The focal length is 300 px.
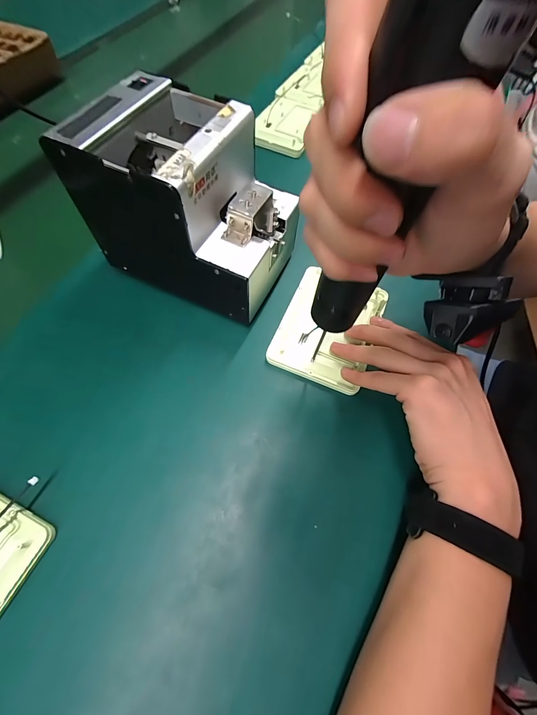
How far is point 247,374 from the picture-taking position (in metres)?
0.314

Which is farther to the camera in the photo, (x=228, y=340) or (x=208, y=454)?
(x=228, y=340)

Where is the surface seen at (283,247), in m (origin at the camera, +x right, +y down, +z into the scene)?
(0.016, -0.113, 0.310)

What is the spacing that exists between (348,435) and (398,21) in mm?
266

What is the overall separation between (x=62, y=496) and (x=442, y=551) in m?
0.290

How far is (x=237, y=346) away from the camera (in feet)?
1.068

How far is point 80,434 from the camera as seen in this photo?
11.34 inches

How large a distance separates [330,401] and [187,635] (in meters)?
0.212

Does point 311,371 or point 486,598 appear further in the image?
point 311,371

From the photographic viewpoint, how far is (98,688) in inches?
8.02

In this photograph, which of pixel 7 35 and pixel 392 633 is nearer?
pixel 392 633

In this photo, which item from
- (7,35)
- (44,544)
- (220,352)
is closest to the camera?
(44,544)

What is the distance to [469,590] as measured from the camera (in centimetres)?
17.1

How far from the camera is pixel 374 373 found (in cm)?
26.0

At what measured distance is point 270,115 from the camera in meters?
0.487

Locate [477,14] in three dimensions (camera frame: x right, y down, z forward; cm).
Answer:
(5.4, -8.8, 7.7)

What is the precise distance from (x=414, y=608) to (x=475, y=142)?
0.756 ft

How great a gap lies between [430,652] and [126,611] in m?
0.202

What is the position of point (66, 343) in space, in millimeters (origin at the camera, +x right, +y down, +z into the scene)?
(-224, -15, 334)

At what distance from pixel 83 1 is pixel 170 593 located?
54.42 inches

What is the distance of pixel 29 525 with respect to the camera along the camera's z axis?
0.765 ft

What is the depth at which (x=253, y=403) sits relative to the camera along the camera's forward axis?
0.982 ft

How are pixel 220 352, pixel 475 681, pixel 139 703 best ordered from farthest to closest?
pixel 220 352, pixel 139 703, pixel 475 681
